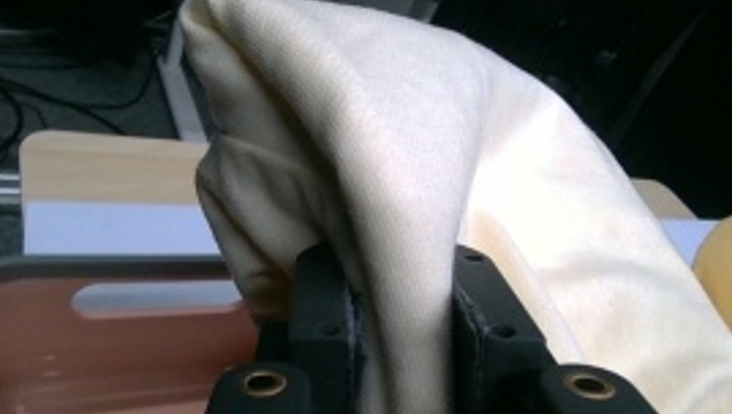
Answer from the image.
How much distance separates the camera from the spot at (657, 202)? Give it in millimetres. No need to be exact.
794 millimeters
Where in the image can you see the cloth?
(414, 200)
